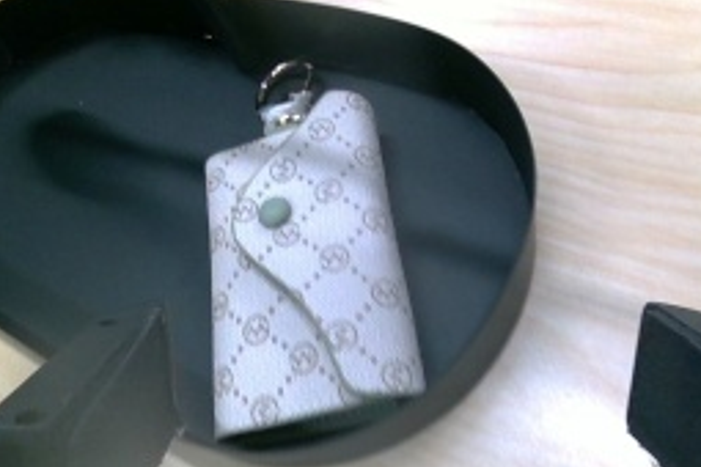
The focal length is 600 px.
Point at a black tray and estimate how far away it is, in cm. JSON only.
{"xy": [39, 207], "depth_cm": 26.0}
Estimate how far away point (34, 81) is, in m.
0.297
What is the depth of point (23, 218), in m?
0.260
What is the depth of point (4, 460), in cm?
6.4
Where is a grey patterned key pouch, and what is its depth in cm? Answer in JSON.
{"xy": [314, 342], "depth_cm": 17.0}
